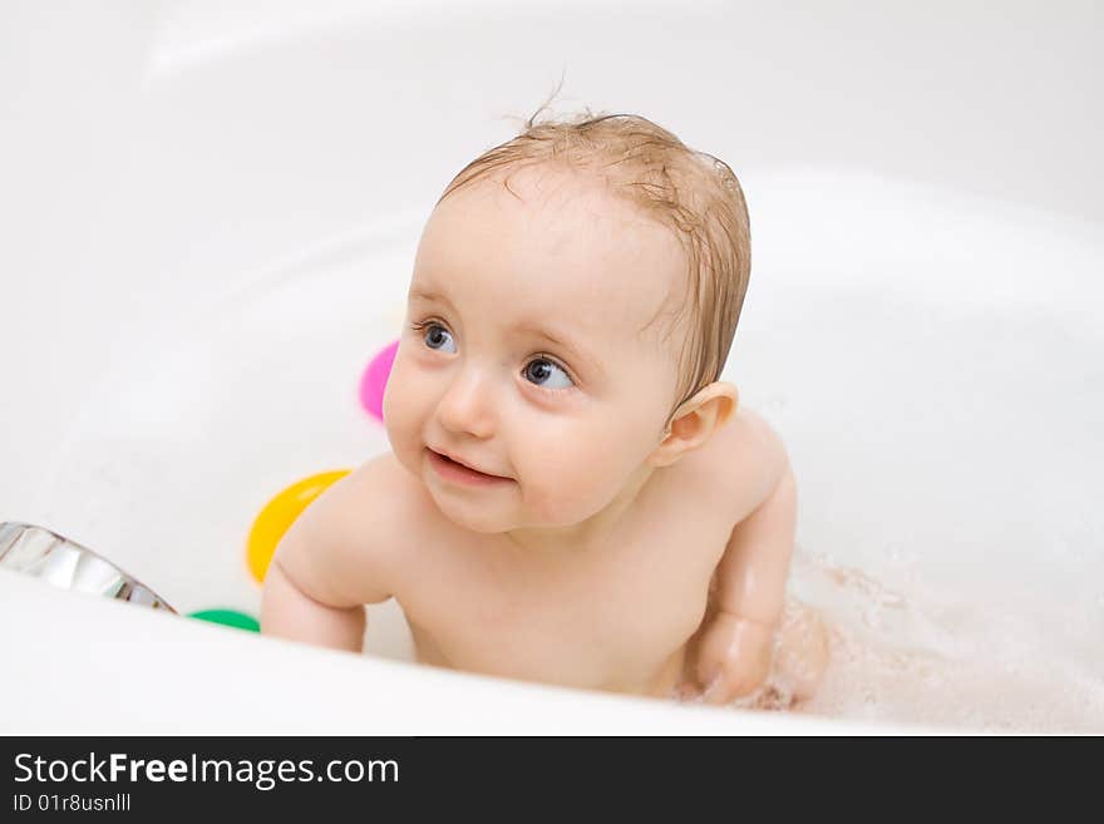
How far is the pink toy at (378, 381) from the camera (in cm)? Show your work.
Opposite edges: (394, 341), (377, 421)
Actual size: about 8.2 cm
Size in the image = sqrt((394 - 377)^2 + (421 - 341)^2) = 82 px
Focal length: about 1310 px
Distance = focal length * actual size / size in the image = 1310 * 8.2 / 82 = 131.0 cm
